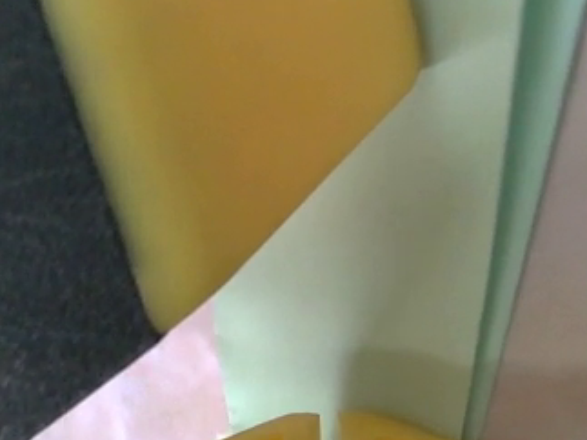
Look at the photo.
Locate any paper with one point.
473,6
